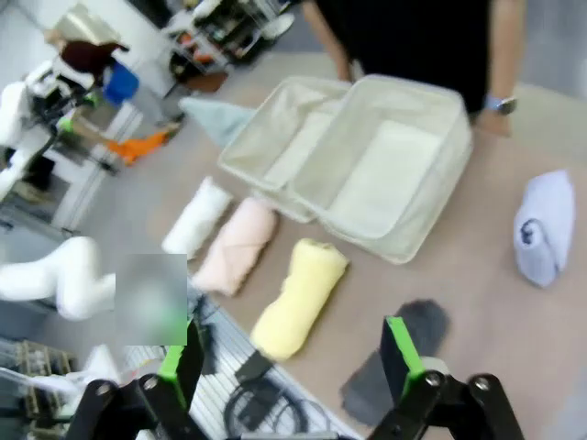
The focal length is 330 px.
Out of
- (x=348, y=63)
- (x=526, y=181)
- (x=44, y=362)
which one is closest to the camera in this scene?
(x=526, y=181)

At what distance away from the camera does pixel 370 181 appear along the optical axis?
0.66 m

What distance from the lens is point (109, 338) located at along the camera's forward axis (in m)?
2.51

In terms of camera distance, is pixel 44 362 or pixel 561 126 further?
pixel 44 362

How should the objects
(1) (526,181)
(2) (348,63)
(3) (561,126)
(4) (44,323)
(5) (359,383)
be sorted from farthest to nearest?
(4) (44,323) > (3) (561,126) > (2) (348,63) > (1) (526,181) > (5) (359,383)

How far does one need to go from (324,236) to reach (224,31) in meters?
2.78

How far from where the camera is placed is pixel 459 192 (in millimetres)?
547

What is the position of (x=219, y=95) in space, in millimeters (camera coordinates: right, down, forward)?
(-727, -1279, 3025)

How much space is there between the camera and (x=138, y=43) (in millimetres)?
3387

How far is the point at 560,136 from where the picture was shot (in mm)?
1238

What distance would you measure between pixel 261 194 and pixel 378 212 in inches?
11.54

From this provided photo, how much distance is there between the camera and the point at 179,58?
10.707 feet

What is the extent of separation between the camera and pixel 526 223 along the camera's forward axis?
11.87 inches

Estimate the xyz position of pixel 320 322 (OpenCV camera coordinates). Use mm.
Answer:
(48, 174, 593)

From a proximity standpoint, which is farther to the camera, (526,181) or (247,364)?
(247,364)

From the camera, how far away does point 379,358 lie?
442mm

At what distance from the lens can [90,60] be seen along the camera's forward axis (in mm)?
2142

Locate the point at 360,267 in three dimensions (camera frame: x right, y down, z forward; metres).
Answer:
(0.121, 0.073, 0.596)

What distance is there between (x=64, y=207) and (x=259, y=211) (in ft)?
13.51

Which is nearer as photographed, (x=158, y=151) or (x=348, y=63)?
(x=348, y=63)

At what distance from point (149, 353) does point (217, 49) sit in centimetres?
279.8

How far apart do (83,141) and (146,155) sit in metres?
1.09

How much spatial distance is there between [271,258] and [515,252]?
482mm
